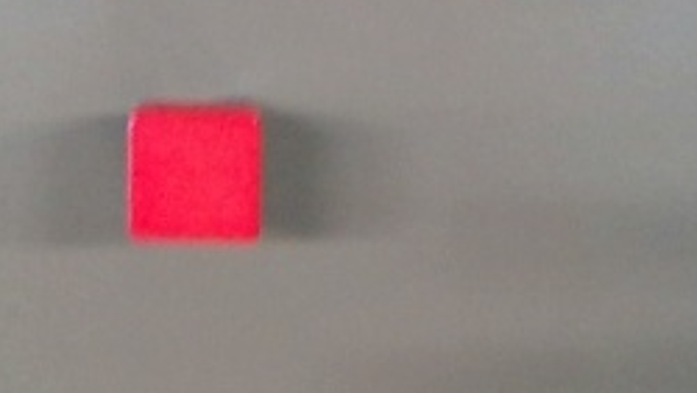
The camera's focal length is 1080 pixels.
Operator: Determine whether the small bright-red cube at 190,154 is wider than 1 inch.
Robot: Yes.
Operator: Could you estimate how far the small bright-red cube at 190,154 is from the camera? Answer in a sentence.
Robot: By my estimate, the small bright-red cube at 190,154 is 17.4 inches from the camera.
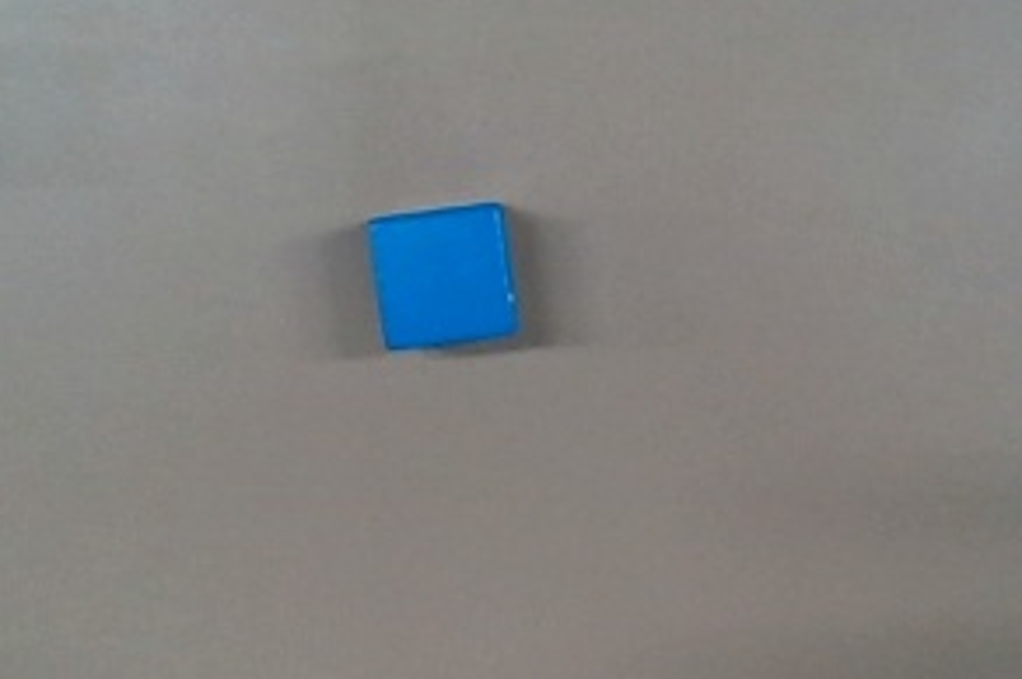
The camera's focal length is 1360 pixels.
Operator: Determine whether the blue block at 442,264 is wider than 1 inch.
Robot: Yes.
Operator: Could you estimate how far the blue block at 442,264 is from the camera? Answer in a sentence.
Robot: By my estimate, the blue block at 442,264 is 19.9 inches from the camera.
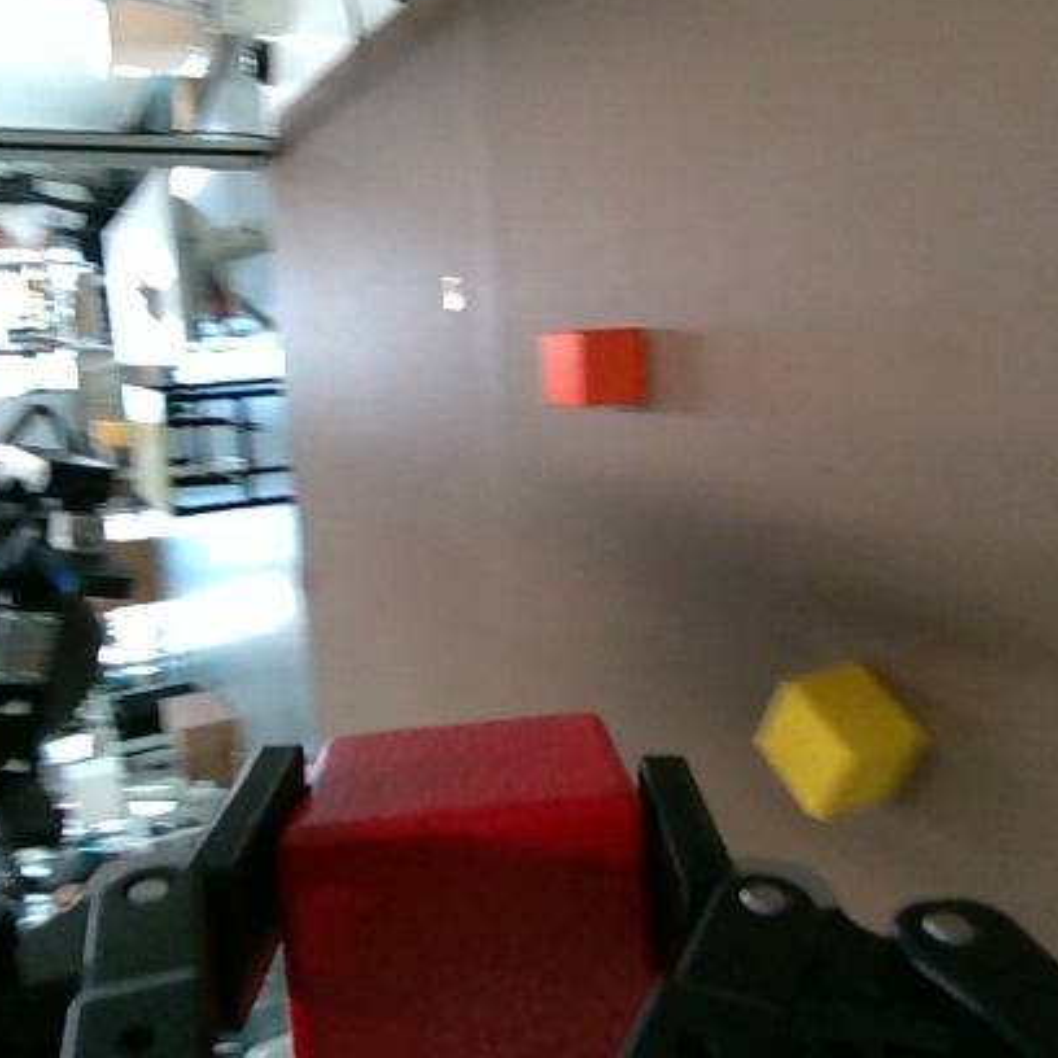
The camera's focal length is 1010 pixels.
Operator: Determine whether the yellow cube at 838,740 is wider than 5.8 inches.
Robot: No.
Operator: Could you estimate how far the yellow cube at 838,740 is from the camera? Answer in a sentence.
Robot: By my estimate, the yellow cube at 838,740 is 18.1 inches from the camera.
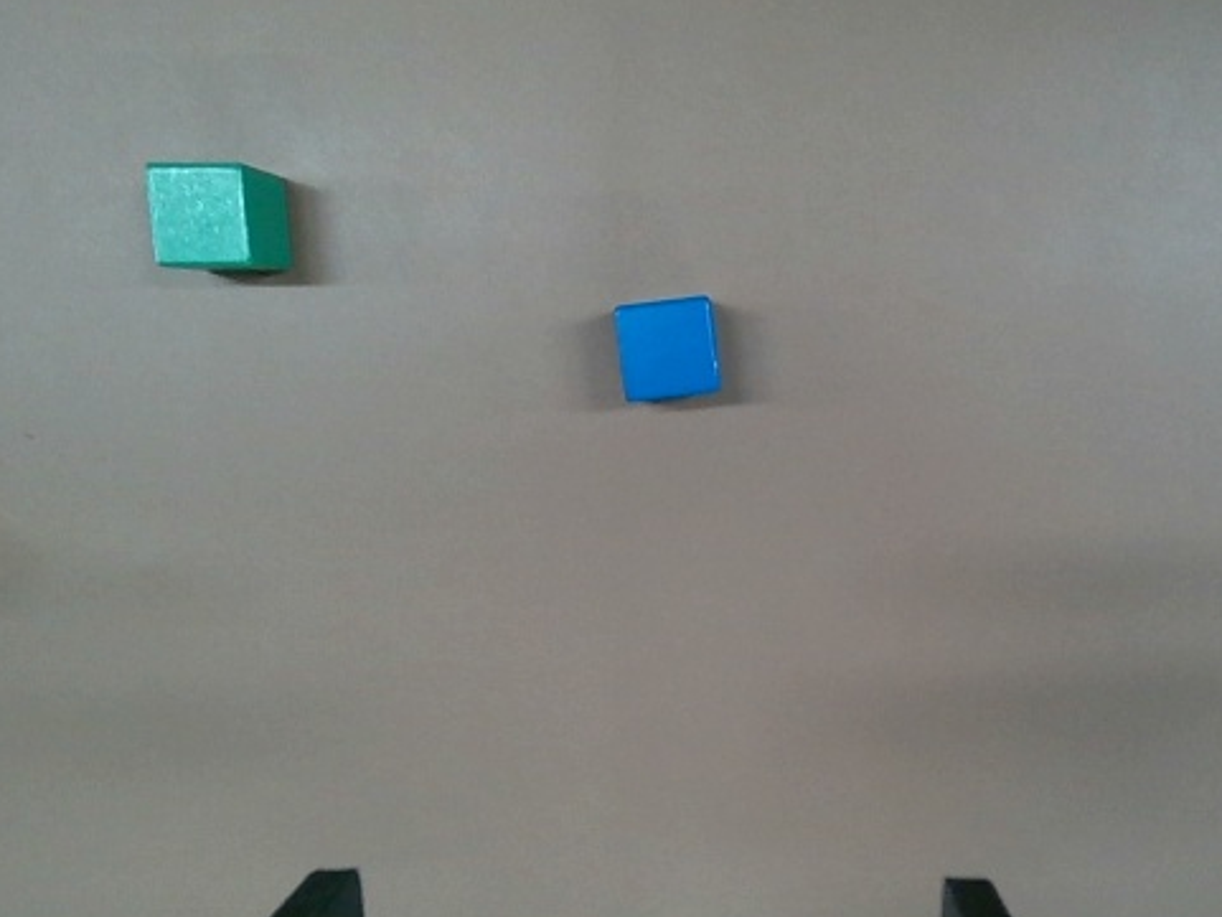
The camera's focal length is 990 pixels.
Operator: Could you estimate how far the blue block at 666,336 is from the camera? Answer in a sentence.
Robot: By my estimate, the blue block at 666,336 is 20.1 inches from the camera.
